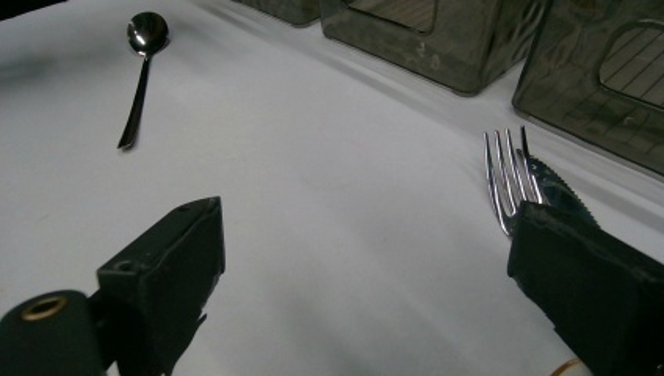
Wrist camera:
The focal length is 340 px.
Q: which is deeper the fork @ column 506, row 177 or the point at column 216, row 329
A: fork @ column 506, row 177
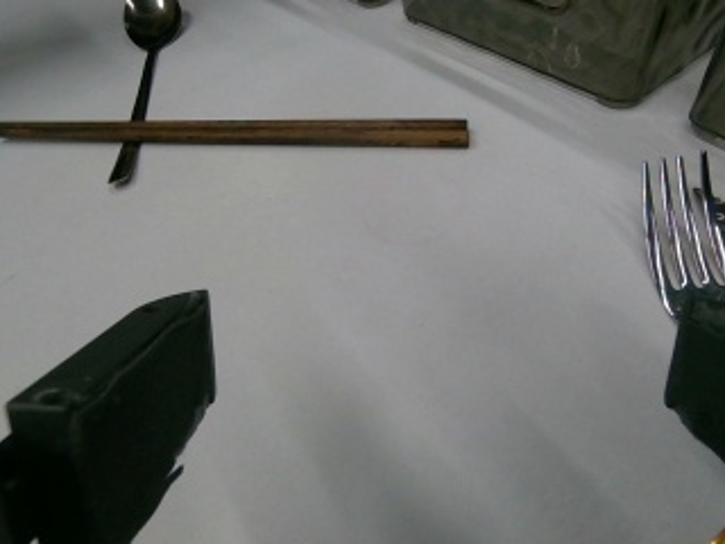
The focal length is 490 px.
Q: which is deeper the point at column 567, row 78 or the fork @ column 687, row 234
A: point at column 567, row 78
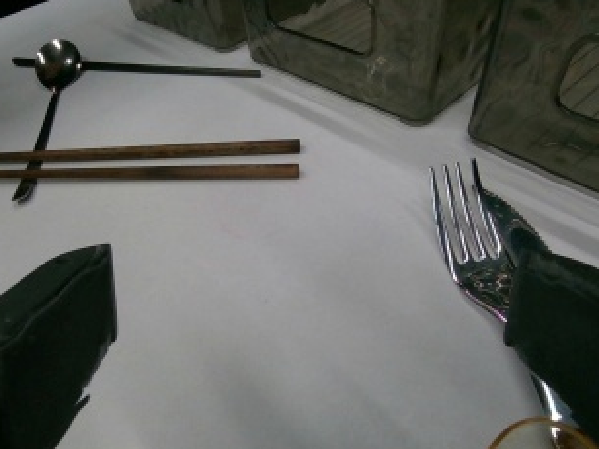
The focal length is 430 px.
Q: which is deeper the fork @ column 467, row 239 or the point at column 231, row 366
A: fork @ column 467, row 239
